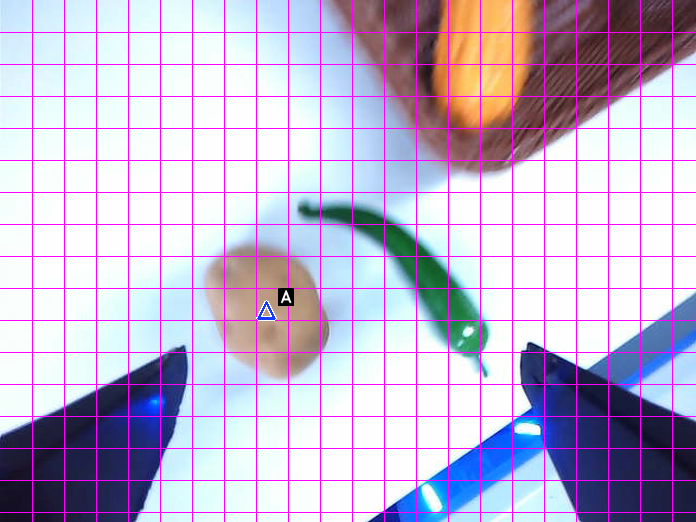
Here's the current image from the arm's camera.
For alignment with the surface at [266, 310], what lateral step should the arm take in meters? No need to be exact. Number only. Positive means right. -0.05
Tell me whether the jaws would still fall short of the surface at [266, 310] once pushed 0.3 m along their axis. Nope.
